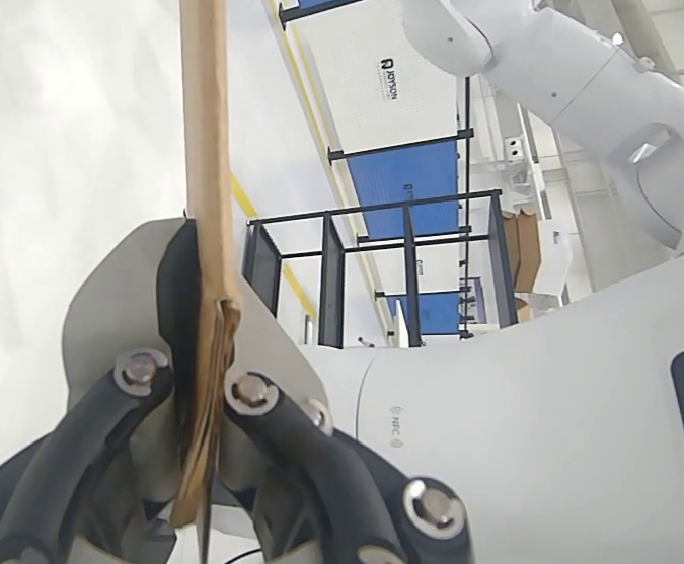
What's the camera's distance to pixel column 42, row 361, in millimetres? 280 millimetres
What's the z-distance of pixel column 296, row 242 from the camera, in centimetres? 285.1 centimetres
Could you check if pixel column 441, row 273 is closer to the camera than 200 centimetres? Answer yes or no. no
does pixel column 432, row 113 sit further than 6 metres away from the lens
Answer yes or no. no
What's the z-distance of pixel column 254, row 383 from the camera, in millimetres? 90 millimetres
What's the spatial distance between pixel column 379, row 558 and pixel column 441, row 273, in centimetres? 422.3 centimetres
